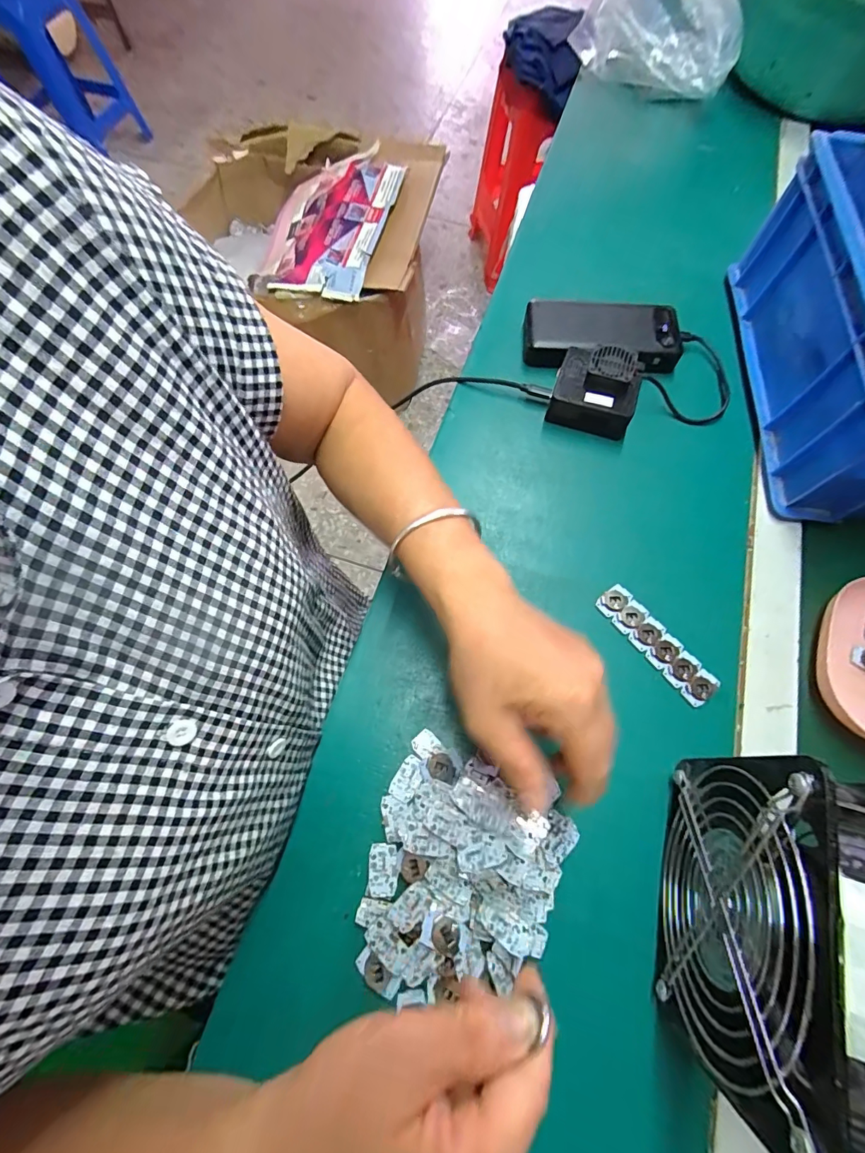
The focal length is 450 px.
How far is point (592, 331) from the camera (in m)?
0.457
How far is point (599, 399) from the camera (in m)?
0.412
